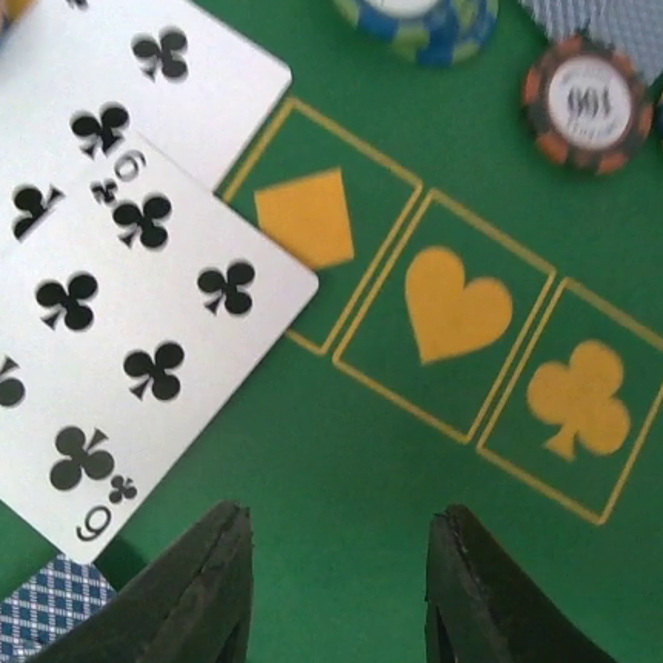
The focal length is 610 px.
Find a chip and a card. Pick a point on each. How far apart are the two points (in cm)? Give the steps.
Chip: pixel (588, 103), depth ~ 17.2 cm
Card: pixel (113, 56), depth ~ 15.2 cm
Offset in the image plane ~ 12.9 cm
Depth offset = 17.2 - 15.2 = 2.0 cm
Straight-line distance = sqrt(offset in the image plane**2 + depth offset**2) = sqrt(12.9**2 + 2.0**2) = 13.1 cm
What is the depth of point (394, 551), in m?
0.15
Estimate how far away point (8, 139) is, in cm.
14.5
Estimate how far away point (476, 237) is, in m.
0.17
